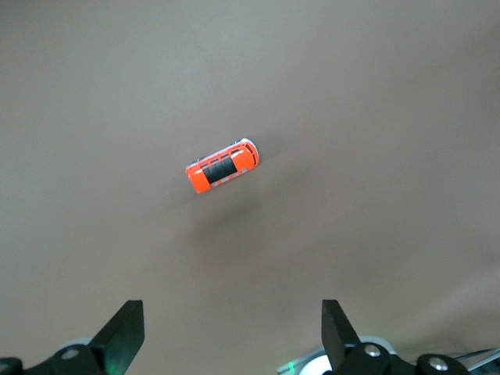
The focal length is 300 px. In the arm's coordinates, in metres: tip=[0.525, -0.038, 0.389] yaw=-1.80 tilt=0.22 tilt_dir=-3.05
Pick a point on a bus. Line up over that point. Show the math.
Bus: at (222, 166)
Going straight down, the gripper lands at: (231, 168)
Offset right in the image: about -0.014 m
Offset up in the image: about 0.003 m
Image right, in the arm's axes = (cos(yaw), sin(yaw)) = (cos(-1.80), sin(-1.80)) = (-0.227, -0.974)
Image up, in the arm's axes = (-sin(yaw), cos(yaw)) = (0.974, -0.227)
Move = offset right * image right + offset up * image up = -0.014 * (-0.227, -0.974) + 0.003 * (0.974, -0.227) = (0.006, 0.013) m
Target = tip + move = (0.525, -0.038) + (0.006, 0.013) = (0.531, -0.025) m
Length of the move = sqrt(0.006^2 + 0.013^2) = 0.014 m
Lined up before the move (within 0.02 m)? 0.014 < 0.02, so yes
